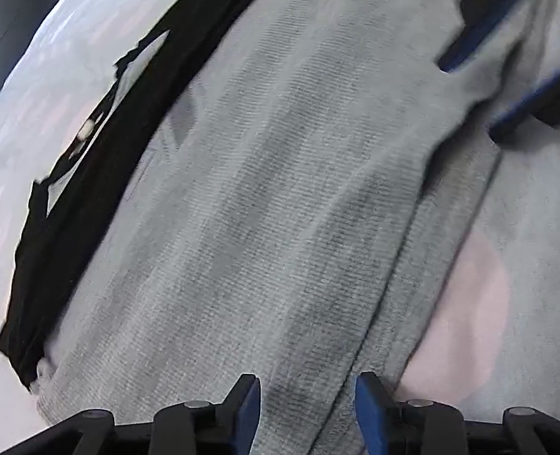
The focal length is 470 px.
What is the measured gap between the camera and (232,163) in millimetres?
243

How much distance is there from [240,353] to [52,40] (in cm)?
114.8

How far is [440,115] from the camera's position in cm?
18.1

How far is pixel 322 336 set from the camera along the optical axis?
169 mm

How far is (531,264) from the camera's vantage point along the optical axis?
14.1cm

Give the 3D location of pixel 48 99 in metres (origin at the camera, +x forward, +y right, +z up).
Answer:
(0.696, -0.390, 0.222)

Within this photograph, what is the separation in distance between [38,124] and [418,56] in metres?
0.638

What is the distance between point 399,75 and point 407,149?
0.051 m

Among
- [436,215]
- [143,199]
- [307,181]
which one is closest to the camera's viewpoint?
[436,215]

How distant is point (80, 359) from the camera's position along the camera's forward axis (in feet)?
0.806

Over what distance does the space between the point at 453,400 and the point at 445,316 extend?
3.0 centimetres

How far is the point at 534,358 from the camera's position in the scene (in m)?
0.128

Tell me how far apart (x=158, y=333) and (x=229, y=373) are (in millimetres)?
49

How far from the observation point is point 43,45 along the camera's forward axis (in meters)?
1.104

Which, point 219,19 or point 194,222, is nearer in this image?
point 194,222

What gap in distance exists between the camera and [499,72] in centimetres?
17.5

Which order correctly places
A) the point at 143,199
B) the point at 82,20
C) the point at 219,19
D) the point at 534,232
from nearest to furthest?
the point at 534,232
the point at 143,199
the point at 219,19
the point at 82,20

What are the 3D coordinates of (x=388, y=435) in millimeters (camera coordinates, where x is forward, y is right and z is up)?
(97, 25, -48)

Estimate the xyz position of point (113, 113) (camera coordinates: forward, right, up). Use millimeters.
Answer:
(392, -149, 104)

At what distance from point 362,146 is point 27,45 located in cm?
258.9

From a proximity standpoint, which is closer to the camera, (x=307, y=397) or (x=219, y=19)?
(x=307, y=397)

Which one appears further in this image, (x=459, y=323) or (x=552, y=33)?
(x=552, y=33)

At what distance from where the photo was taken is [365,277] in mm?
171
